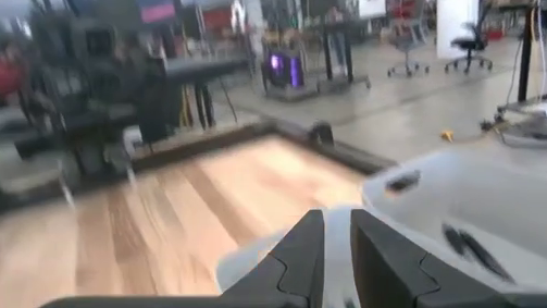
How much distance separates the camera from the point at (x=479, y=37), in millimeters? 4907
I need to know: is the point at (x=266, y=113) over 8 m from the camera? no
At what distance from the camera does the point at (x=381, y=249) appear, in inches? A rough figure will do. 3
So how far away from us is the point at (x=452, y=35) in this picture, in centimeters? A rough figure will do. 508
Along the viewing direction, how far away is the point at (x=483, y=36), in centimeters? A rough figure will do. 493
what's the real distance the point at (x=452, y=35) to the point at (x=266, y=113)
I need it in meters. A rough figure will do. 3.07
